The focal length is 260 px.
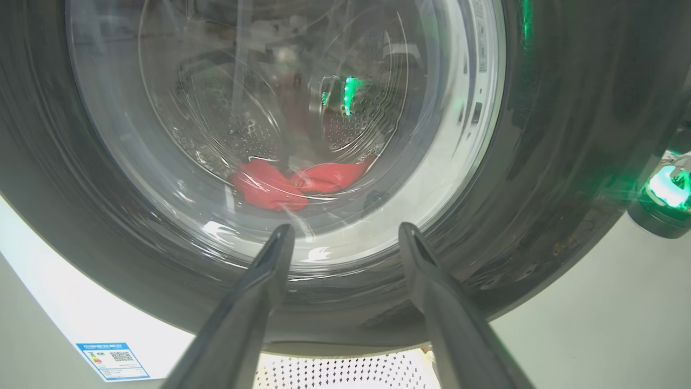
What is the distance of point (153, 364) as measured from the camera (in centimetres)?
40.5

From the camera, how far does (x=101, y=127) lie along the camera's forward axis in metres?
0.225

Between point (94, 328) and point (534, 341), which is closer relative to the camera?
point (94, 328)

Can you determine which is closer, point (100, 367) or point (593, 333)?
point (100, 367)

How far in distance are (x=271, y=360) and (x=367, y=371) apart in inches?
6.94

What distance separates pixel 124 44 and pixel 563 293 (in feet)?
3.460

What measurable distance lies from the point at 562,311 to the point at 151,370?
939 millimetres

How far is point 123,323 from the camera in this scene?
34.2 centimetres

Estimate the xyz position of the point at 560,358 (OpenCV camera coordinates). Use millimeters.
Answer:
(479, 333, 567)

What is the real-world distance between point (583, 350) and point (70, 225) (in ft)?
3.067

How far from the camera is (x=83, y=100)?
0.688 ft

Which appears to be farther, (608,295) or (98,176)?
(608,295)

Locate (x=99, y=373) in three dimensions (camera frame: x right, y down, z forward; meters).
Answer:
(-0.395, 0.260, 0.396)

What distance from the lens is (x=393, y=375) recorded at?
0.458 metres

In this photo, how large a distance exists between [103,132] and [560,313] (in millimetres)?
971

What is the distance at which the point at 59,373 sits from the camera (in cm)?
40.9

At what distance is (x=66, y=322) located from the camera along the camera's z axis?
0.324 meters

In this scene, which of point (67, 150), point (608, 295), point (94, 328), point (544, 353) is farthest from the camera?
point (608, 295)

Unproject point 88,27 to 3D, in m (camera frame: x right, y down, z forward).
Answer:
(-0.206, -0.146, 0.193)

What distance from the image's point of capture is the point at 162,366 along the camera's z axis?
1.351 ft

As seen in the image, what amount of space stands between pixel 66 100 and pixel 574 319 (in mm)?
1018

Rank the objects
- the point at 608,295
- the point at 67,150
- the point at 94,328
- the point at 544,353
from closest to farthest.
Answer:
the point at 67,150 < the point at 94,328 < the point at 544,353 < the point at 608,295

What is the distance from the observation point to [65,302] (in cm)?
30.6
